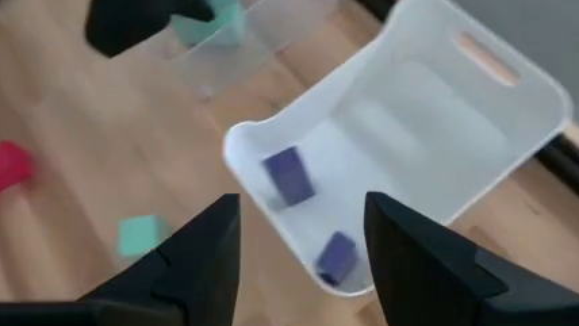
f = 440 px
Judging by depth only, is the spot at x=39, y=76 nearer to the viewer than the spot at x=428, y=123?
no
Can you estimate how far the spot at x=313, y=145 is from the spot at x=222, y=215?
28.6 centimetres
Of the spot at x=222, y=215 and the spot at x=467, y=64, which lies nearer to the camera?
the spot at x=222, y=215
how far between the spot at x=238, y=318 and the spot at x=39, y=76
32.4 centimetres
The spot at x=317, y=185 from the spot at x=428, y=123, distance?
10.5 centimetres
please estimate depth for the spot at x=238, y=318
33.7 centimetres
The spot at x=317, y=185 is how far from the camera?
36.2 centimetres
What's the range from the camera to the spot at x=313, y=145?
37.4 centimetres
